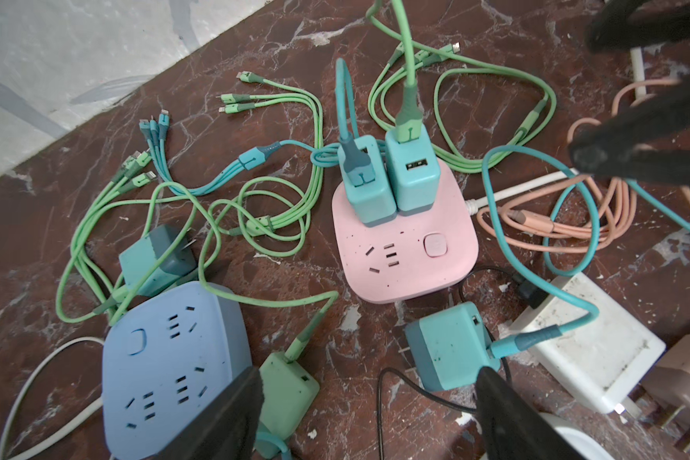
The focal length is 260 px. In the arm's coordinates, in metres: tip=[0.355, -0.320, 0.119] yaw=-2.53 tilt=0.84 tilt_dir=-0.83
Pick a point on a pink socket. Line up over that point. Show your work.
Pink socket: pixel (405, 259)
Where the gripper would land: (387, 361)
Gap right in the picture ~ 0.016 m
Gap up in the picture ~ 0.063 m
Picture right, in the arm's axes = (cos(yaw), sin(yaw)) = (cos(-2.53), sin(-2.53)) = (-0.819, -0.574)
Picture up, in the arm's axes = (-sin(yaw), cos(yaw)) = (0.574, -0.819)
Move = gap right * picture right + gap up * picture up = 0.016 * (-0.819, -0.574) + 0.063 * (0.574, -0.819) = (0.023, -0.061) m
New position = tip + move = (0.355, -0.320) + (0.023, -0.061) = (0.378, -0.381) m
Length of the move = sqrt(0.023**2 + (-0.061)**2) = 0.065 m
Lined up already (within 0.02 m)? 0.065 >= 0.02, so no
